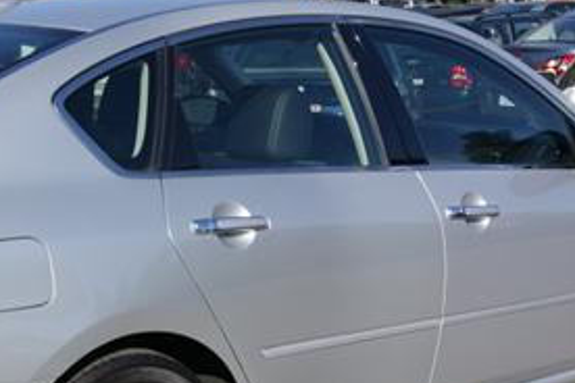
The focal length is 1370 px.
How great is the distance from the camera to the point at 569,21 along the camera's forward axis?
1709 centimetres

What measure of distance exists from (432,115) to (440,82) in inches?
8.6

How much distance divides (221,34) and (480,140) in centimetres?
110

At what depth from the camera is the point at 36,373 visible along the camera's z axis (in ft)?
10.4

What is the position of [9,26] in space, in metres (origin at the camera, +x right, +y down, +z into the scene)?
(-0.82, -0.49, 3.99)

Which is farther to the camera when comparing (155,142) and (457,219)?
(457,219)

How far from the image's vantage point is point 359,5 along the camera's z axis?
450 cm

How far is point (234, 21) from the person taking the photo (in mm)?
4076

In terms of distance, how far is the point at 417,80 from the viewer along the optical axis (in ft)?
15.3

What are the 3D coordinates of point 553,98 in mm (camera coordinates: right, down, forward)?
(933, -326, 4969)

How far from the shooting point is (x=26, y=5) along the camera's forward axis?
435 centimetres

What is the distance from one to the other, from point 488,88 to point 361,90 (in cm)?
74

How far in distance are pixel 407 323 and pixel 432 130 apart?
0.69 metres

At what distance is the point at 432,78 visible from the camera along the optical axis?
468 centimetres

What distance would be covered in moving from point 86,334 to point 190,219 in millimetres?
483

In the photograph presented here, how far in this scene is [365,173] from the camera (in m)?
4.15

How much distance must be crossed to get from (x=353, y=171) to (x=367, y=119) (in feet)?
0.68

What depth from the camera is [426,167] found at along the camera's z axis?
4338 mm

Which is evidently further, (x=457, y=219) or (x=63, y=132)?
(x=457, y=219)

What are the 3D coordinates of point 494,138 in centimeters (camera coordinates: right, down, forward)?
(70, -18, 474)
